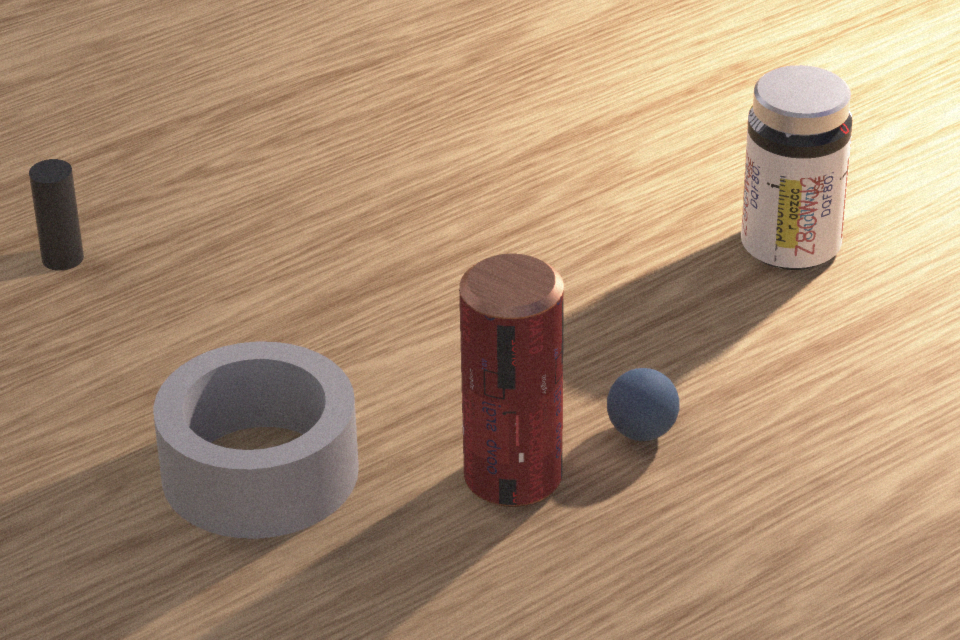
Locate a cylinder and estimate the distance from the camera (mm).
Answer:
(56, 214), 1503 mm

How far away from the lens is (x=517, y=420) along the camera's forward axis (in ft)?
4.304

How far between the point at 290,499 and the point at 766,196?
35.2cm

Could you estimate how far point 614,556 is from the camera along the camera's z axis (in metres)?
1.322

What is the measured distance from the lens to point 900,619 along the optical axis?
128.2 centimetres

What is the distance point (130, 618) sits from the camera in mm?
1291

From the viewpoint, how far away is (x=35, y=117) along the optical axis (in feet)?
5.454

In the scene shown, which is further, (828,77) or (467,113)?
(467,113)

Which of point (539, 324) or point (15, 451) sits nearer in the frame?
point (539, 324)

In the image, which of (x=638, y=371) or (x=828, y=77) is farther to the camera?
(x=828, y=77)

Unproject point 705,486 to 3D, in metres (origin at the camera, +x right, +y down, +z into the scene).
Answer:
(0.121, 0.089, 1.364)

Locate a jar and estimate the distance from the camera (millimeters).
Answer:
(796,167), 1465 millimeters

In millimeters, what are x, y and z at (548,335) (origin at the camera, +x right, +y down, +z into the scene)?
(35, 8, 1287)

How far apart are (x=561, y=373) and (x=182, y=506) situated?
213 millimetres

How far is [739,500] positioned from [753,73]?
428 millimetres

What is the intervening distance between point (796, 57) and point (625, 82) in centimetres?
11.9

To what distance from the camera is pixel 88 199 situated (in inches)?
62.48

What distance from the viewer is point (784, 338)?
146.5 cm

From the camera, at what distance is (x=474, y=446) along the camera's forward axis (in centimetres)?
133.5
